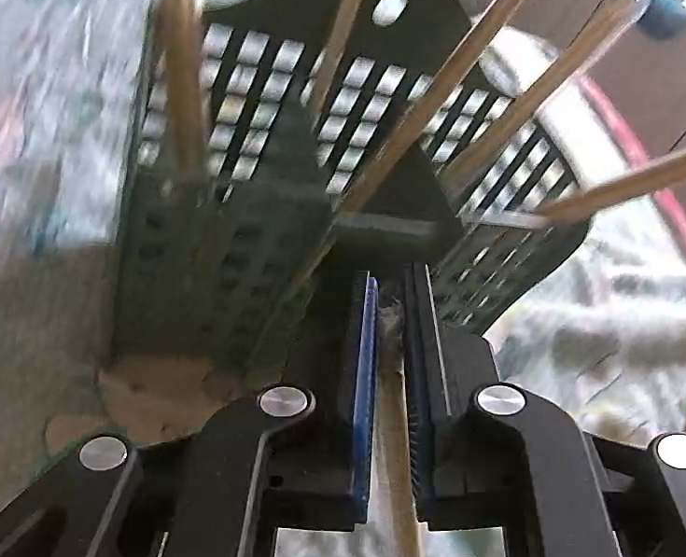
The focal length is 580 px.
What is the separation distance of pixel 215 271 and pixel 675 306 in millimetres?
384

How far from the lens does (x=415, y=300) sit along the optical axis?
0.109m

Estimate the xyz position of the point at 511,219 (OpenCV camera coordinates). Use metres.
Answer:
(0.062, -0.021, 0.206)

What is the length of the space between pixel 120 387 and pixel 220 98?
0.122 m

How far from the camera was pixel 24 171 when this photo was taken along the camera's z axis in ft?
0.813

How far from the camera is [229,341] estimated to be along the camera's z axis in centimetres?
23.2

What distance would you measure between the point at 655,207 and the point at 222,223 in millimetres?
510

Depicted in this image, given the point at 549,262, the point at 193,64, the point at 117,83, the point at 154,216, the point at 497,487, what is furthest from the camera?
the point at 117,83

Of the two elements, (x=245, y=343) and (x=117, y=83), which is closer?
(x=245, y=343)

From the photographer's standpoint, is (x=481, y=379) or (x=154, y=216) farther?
(x=154, y=216)

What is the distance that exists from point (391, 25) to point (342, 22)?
25mm

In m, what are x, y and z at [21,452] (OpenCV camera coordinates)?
(-0.116, 0.069, 0.182)

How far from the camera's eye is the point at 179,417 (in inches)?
8.66

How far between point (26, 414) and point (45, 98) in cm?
17.9

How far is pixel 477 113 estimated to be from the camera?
0.821ft

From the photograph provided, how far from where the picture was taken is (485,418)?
0.081 meters

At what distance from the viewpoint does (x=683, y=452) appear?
0.223 feet

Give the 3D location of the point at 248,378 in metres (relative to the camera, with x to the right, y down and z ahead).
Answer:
(-0.040, 0.044, 0.245)

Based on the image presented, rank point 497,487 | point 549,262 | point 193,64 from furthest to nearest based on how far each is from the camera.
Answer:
point 549,262 > point 193,64 > point 497,487

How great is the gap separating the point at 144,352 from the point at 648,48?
150.1 cm

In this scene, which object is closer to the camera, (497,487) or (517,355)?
(497,487)

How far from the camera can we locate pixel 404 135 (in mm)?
220

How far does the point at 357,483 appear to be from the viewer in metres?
0.075
